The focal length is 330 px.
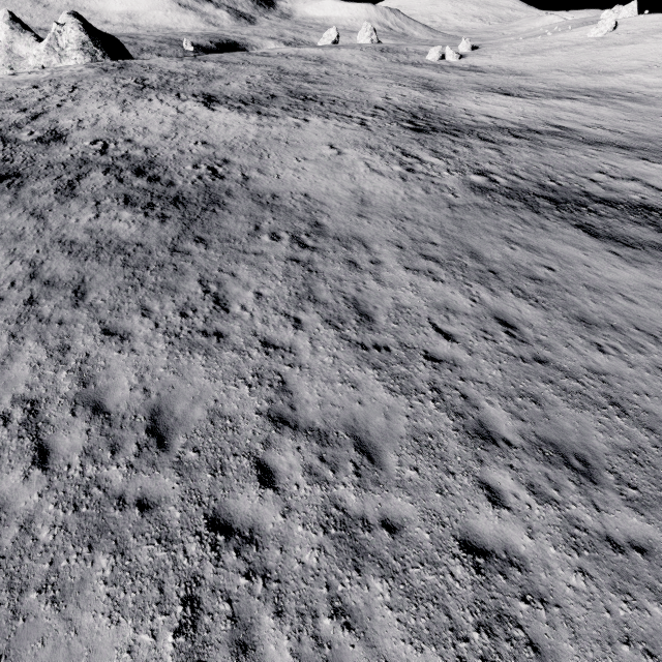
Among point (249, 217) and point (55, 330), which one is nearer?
point (55, 330)

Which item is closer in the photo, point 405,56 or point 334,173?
point 334,173

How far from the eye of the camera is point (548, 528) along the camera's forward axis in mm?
5617

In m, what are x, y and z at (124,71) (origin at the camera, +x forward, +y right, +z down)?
(39.41, -24.57, -30.85)

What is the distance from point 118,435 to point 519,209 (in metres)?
17.8

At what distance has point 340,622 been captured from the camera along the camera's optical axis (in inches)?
181

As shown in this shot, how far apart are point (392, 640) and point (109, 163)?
22000 mm

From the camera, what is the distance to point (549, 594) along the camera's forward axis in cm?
495

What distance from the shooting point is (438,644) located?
448cm

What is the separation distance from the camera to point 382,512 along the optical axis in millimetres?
5660

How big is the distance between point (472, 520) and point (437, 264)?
832 centimetres

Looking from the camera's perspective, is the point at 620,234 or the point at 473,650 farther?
the point at 620,234

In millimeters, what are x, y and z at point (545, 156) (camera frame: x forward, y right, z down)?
(22609, 14661, -11905)

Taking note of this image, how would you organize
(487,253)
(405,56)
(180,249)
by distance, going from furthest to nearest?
1. (405,56)
2. (487,253)
3. (180,249)

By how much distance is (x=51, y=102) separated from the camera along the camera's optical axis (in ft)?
86.4

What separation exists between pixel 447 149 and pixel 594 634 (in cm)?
2494

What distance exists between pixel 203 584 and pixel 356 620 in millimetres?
2250

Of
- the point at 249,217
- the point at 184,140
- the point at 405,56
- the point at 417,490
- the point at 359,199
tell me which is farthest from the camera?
the point at 405,56

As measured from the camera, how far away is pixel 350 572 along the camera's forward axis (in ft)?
16.5

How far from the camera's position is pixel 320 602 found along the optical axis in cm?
475

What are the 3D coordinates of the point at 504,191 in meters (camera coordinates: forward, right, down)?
(17.25, 9.03, -7.25)

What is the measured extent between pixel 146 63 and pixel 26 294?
53871 mm

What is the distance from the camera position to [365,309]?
9.62 m
